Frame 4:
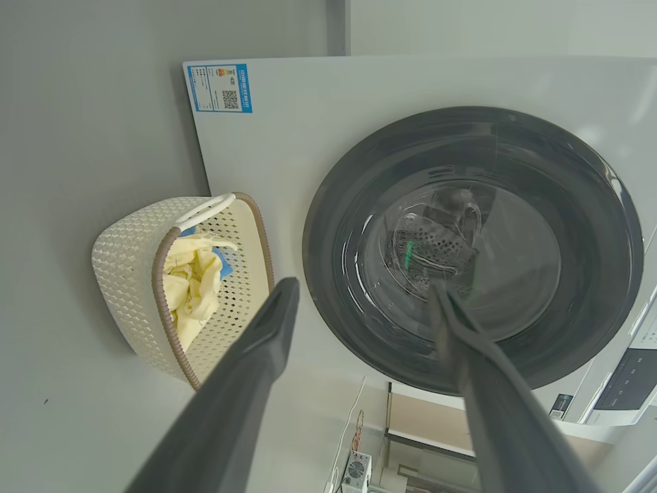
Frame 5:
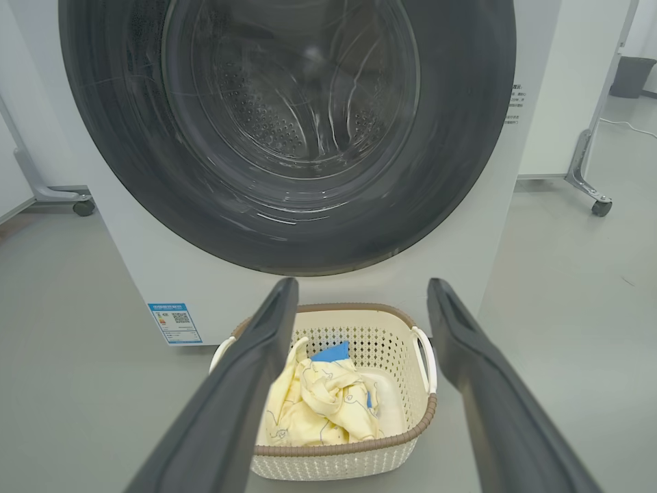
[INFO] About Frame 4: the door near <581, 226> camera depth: 405 millimeters
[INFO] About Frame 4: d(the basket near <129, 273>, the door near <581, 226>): 561 millimeters
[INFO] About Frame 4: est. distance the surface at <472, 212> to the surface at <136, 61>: 525 millimeters
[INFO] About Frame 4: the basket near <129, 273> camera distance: 413 millimeters
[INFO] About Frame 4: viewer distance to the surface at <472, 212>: 493 millimeters
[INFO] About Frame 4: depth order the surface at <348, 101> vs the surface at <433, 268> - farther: The surface at <433, 268>
